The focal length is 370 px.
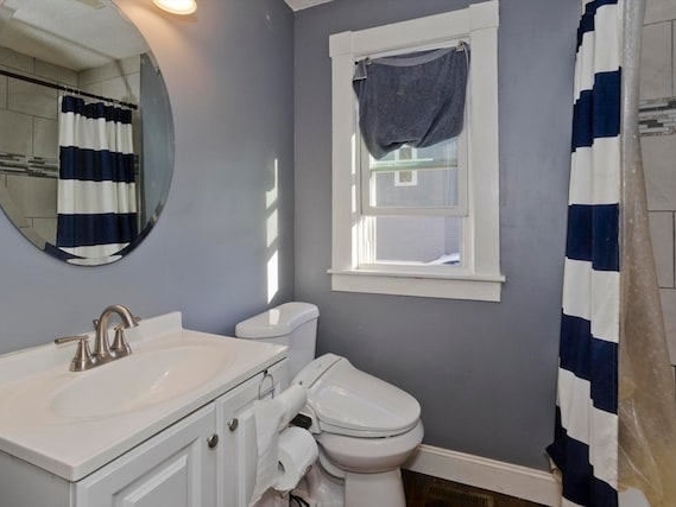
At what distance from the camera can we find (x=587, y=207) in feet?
4.47

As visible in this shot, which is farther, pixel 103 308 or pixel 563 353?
pixel 563 353

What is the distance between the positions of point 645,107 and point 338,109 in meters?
1.30

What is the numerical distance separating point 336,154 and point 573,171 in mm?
1053

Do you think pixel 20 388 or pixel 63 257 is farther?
pixel 63 257

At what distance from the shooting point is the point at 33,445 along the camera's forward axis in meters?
0.60

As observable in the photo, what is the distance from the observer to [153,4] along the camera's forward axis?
46.8 inches

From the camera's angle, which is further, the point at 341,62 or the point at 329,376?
the point at 341,62

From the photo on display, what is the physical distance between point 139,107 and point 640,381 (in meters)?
1.92

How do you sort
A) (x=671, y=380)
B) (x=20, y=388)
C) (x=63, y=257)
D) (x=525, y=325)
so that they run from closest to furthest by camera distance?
(x=20, y=388) → (x=63, y=257) → (x=671, y=380) → (x=525, y=325)

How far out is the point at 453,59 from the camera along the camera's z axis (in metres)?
1.73

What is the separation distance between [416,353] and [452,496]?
2.07 feet

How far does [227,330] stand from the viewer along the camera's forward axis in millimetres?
1551

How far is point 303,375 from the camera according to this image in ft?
5.00

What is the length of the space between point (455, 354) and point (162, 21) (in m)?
1.78

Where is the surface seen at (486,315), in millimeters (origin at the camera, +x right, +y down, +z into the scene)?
(676, 282, 1702)

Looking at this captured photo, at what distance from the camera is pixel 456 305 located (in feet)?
5.73

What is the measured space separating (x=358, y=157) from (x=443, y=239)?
0.61 m

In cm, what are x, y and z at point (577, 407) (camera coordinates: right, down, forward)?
(87, 56, 137)

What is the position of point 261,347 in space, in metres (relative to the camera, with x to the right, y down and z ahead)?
(-0.23, 0.29, 1.13)

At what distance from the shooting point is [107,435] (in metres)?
0.63

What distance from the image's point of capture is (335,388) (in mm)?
1495

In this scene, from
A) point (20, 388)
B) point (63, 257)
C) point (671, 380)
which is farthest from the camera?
point (671, 380)
